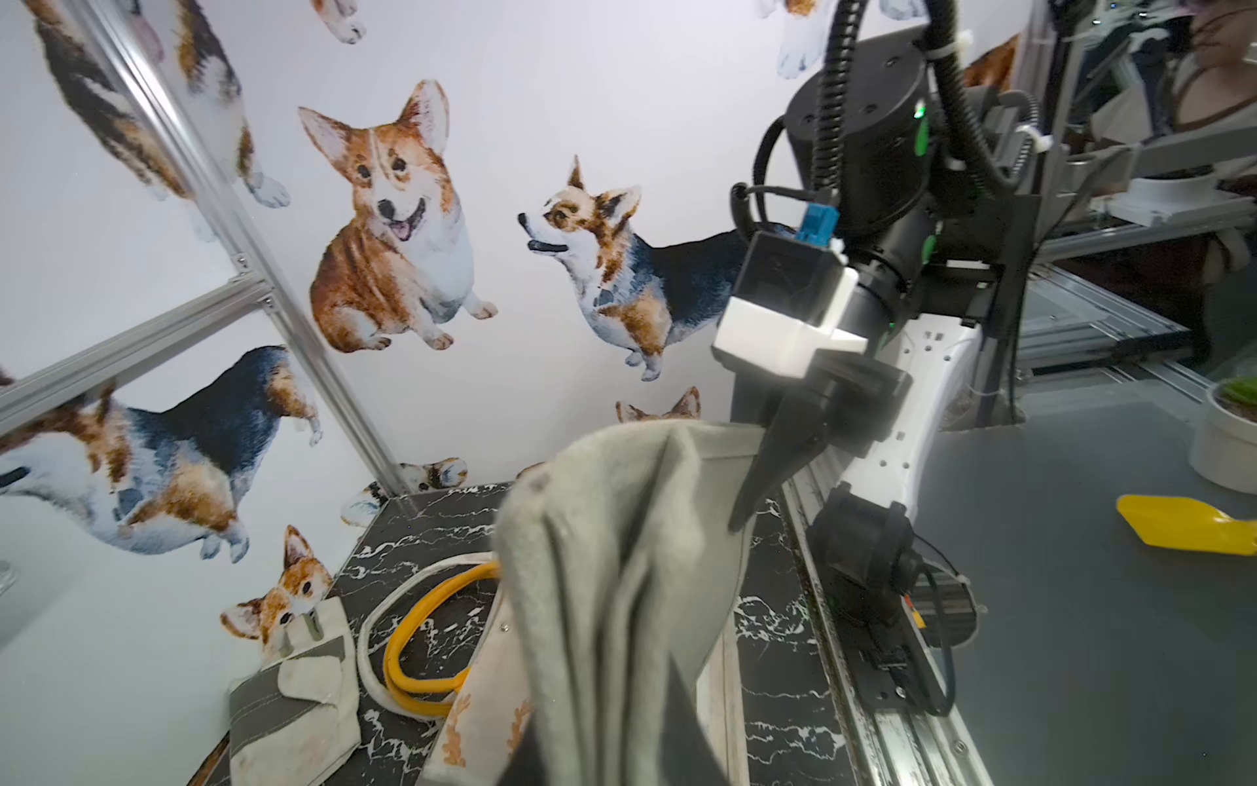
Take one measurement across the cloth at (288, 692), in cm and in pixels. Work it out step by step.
Physical span: about 14.9 cm
Edges: (231, 692), (357, 692)
Apparent span = 357 - 231 = 126 px
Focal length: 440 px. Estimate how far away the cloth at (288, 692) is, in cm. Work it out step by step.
Depth = focal length * physical span / apparent span = 440 * 14.9 / 126 = 52.0 cm
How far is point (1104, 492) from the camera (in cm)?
52.1
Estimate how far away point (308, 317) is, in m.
0.724
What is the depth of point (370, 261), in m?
0.669
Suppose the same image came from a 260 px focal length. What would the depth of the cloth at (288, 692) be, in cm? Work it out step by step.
Depth = focal length * physical span / apparent span = 260 * 14.9 / 126 = 30.7 cm
